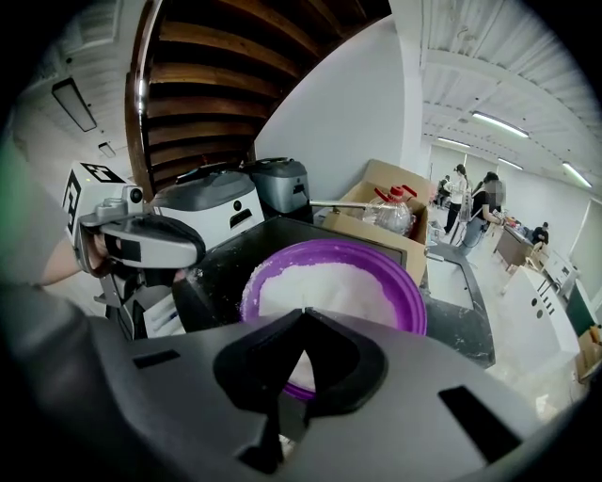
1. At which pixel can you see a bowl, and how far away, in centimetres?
(403, 302), 12.4cm
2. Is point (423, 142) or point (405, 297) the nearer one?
point (405, 297)
